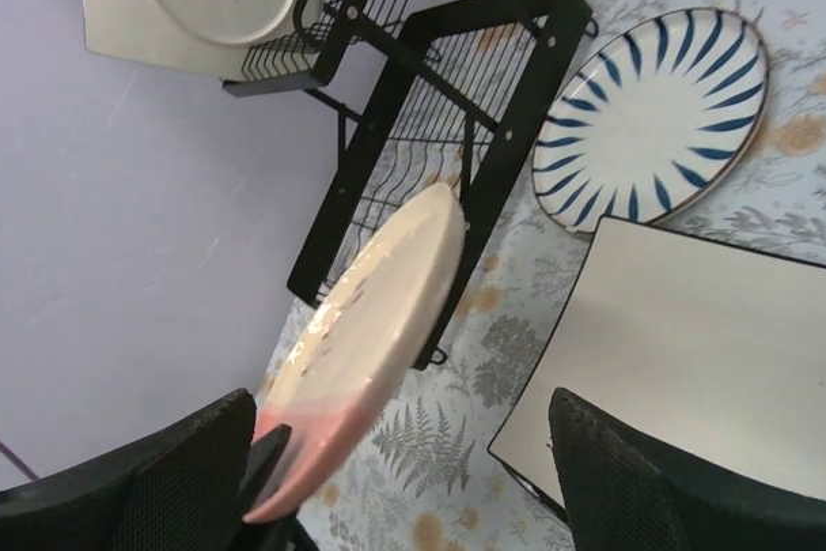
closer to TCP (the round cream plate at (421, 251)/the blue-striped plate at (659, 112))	round cream plate
